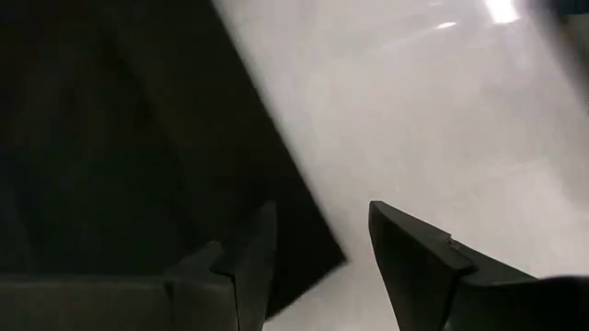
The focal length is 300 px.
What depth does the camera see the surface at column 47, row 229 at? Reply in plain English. Measured from the camera, the surface at column 47, row 229 is 13.1 centimeters away.
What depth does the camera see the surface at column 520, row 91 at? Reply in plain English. Measured from the camera, the surface at column 520, row 91 is 15.0 centimeters away.
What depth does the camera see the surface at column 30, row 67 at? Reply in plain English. Measured from the camera, the surface at column 30, row 67 is 13.8 centimeters away.
